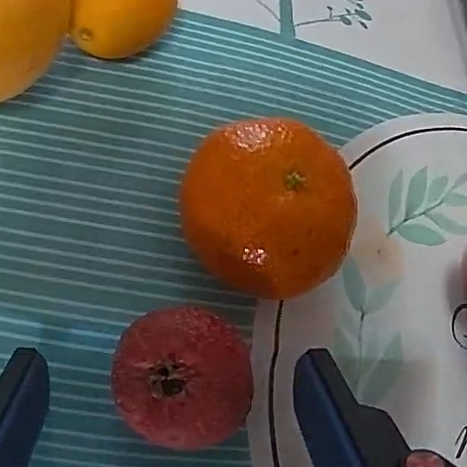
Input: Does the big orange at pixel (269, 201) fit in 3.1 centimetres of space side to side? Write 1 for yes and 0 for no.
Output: 0
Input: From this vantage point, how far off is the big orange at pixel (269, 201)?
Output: 12 centimetres.
